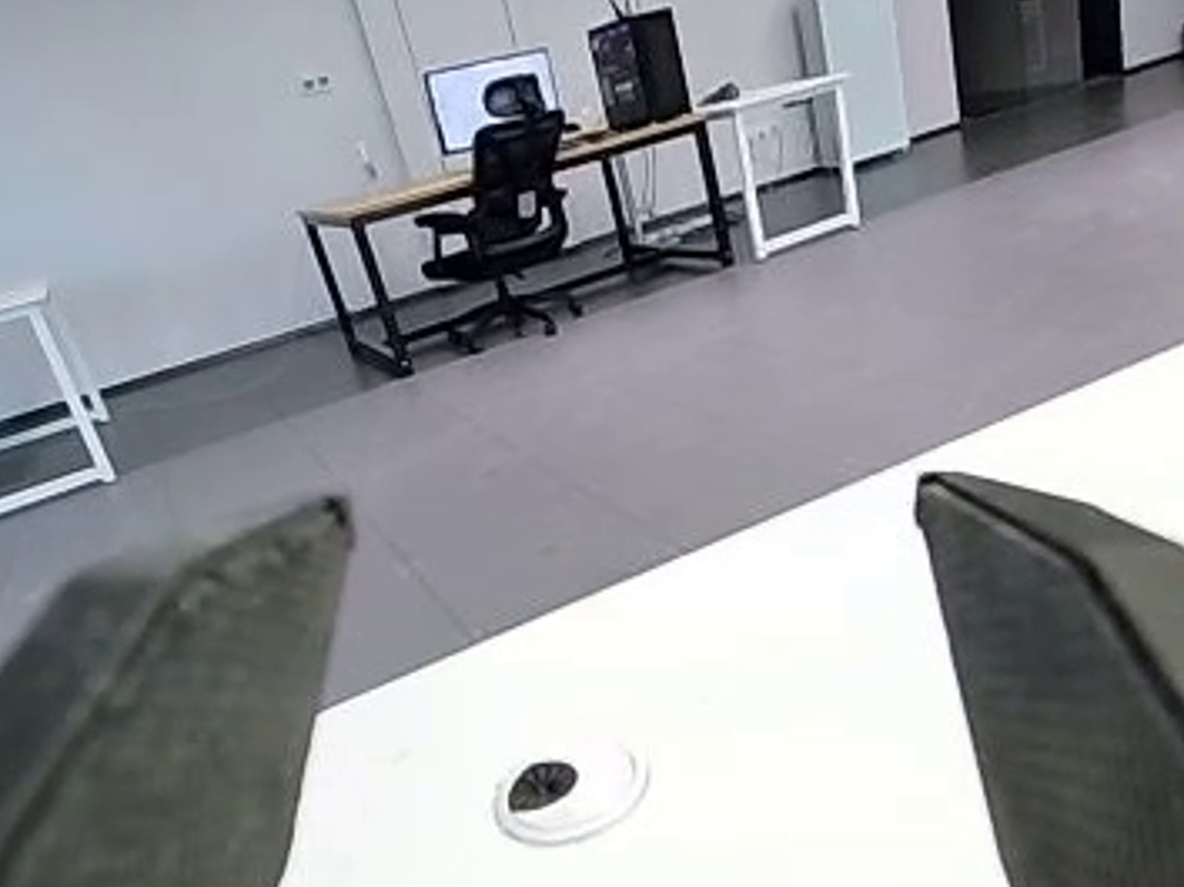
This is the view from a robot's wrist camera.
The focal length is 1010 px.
What's the z-distance of the round grommet seen at 563,798 from the camera?
A) 16 inches
B) 33 inches
A)
